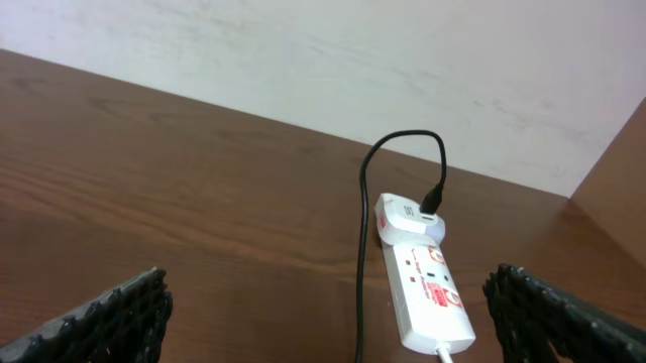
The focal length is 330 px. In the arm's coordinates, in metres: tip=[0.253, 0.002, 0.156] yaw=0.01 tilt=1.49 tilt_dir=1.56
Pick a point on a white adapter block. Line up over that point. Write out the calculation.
White adapter block: pixel (404, 217)
Going straight down, the gripper lands: below the picture
Offset right in the picture ~ 0.116 m
Offset up in the picture ~ 0.219 m
Picture right, in the arm's axes = (cos(yaw), sin(yaw)) = (cos(0.01), sin(0.01)) = (1.000, 0.010)
Picture up, in the arm's axes = (-sin(yaw), cos(yaw)) = (-0.010, 1.000)
Move = offset right * picture right + offset up * picture up = 0.116 * (1.000, 0.010) + 0.219 * (-0.010, 1.000) = (0.114, 0.220) m
New position = tip + move = (0.253, 0.002) + (0.114, 0.220) = (0.367, 0.222) m
Distance to move = sqrt(0.114**2 + 0.220**2) = 0.248 m
Lined up already (within 0.02 m)? 0.248 >= 0.02, so no
